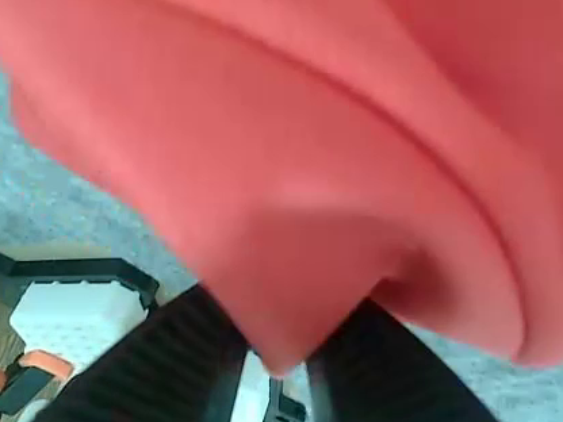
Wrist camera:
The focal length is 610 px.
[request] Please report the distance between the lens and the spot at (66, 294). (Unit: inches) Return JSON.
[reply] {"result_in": 8.9}
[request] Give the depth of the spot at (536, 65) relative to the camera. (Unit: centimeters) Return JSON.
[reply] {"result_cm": 9.1}
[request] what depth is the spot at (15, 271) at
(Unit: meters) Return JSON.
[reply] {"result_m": 0.241}
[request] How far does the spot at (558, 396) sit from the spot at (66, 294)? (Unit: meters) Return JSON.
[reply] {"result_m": 0.169}
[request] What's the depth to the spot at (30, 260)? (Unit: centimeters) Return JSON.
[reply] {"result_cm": 23.0}
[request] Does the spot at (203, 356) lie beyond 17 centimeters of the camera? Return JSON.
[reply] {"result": false}
